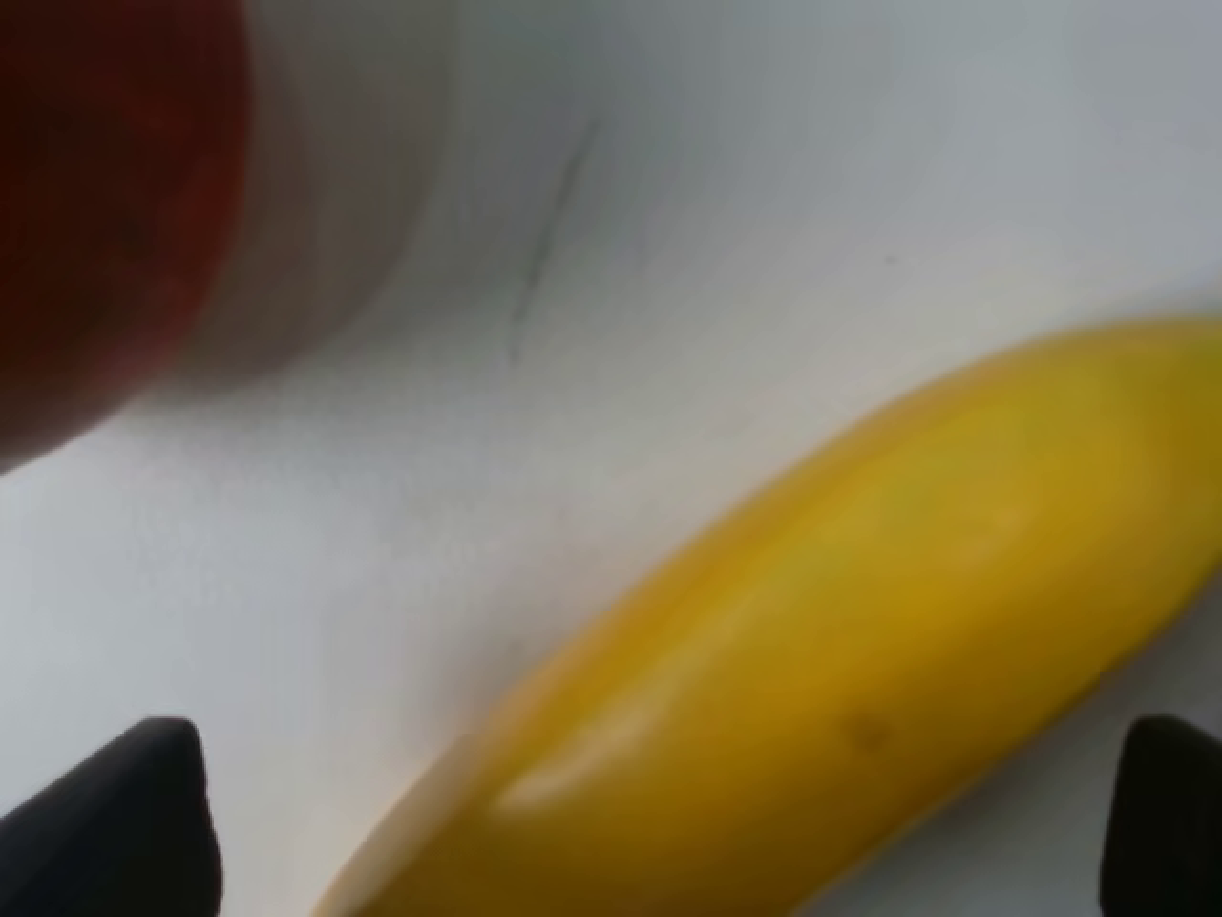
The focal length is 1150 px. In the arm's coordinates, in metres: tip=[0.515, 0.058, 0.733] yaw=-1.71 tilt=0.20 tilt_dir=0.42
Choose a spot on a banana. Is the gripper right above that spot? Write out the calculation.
Banana: pixel (816, 677)
Spot straight below the gripper: (652, 762)
Gap right in the image ≈ 0.016 m
Gap up in the image ≈ 0.014 m
Image right, in the arm's axes = (cos(yaw), sin(yaw)) = (cos(-1.71), sin(-1.71)) = (-0.139, -0.990)
Image up, in the arm's axes = (-sin(yaw), cos(yaw)) = (0.990, -0.139)
Move = gap right × image right + gap up × image up = 0.016 × (-0.139, -0.990) + 0.014 × (0.990, -0.139) = (0.012, -0.018) m
New position = tip + move = (0.515, 0.058) + (0.012, -0.018) = (0.527, 0.040) m
Length of the move = √(0.012² + (-0.018)²) = 0.022 m
Lined up (within 0.02 m)? 0.022 ≥ 0.02, so no
